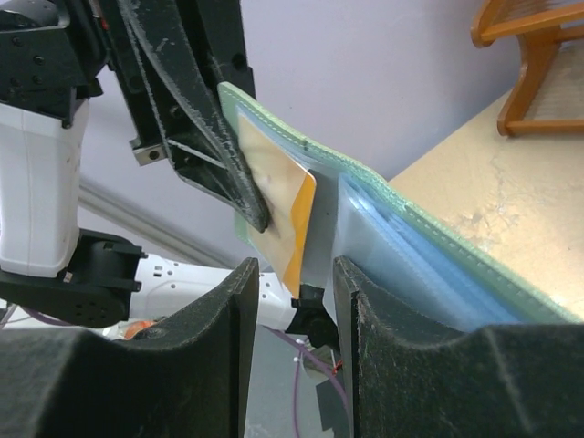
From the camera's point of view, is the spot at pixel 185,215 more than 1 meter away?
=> no
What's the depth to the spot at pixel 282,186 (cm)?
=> 14.8 centimeters
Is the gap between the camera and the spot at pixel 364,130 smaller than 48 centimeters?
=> no
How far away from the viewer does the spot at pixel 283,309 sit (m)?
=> 0.454 meters
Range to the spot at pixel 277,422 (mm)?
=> 577 millimeters
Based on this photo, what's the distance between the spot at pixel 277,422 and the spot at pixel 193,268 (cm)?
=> 31.5 centimeters
